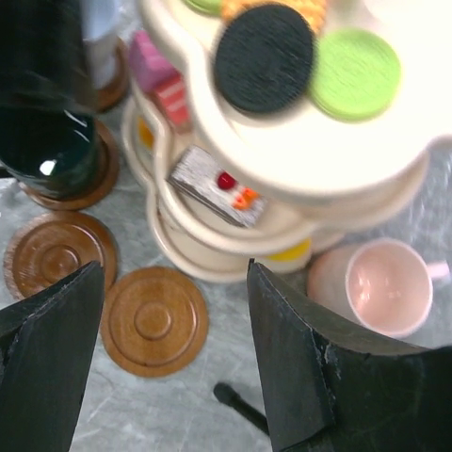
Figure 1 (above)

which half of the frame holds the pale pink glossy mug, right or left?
right

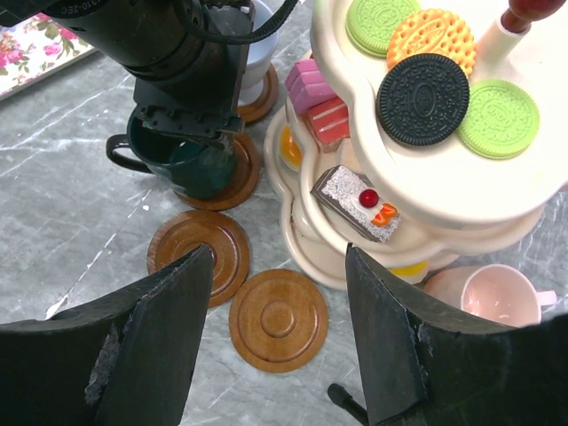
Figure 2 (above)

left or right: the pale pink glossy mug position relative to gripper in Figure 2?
right

